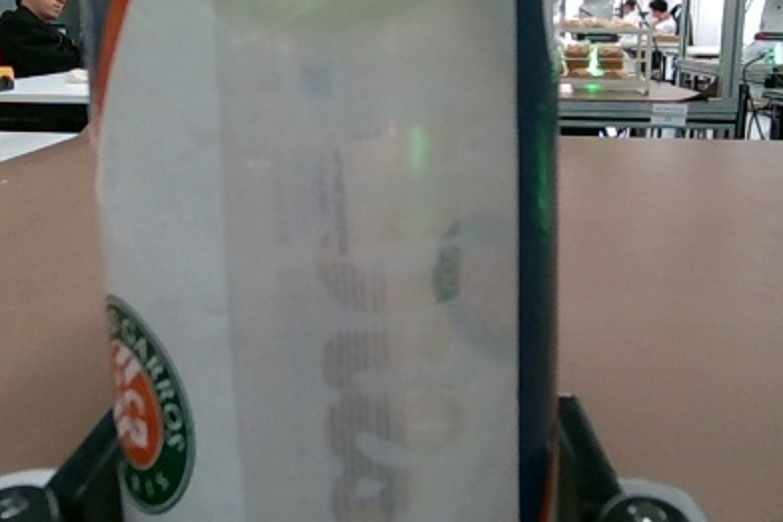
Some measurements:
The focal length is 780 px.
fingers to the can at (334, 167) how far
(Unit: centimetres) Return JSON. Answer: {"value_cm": 9}
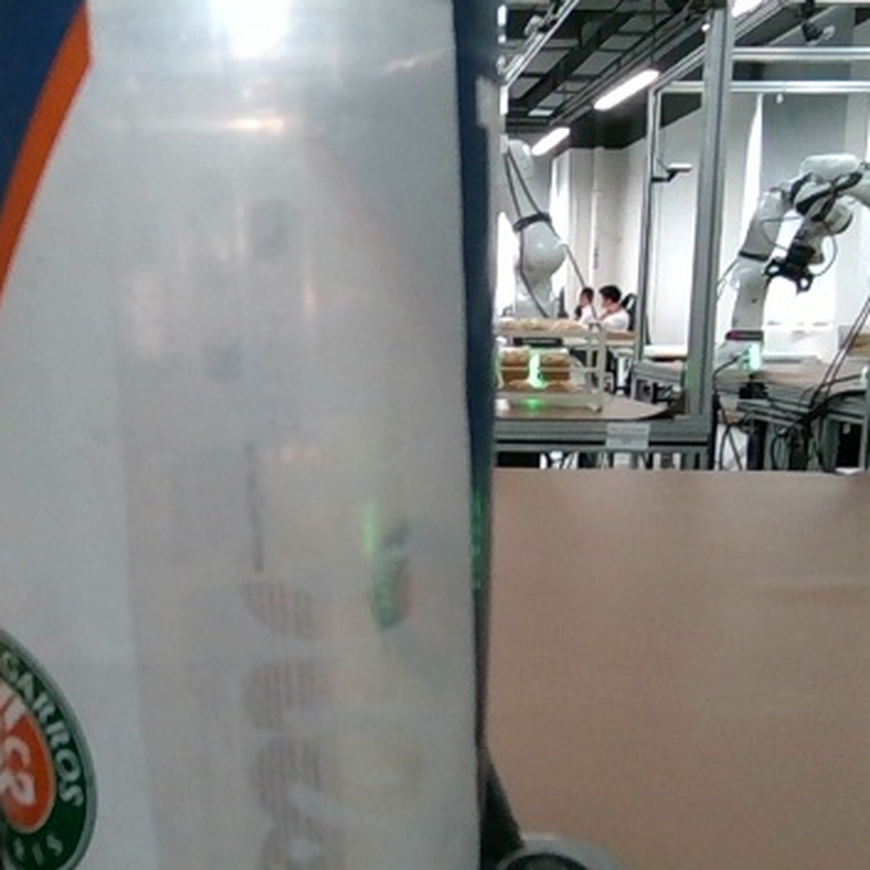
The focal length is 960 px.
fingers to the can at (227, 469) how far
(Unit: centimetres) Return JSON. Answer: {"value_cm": 9}
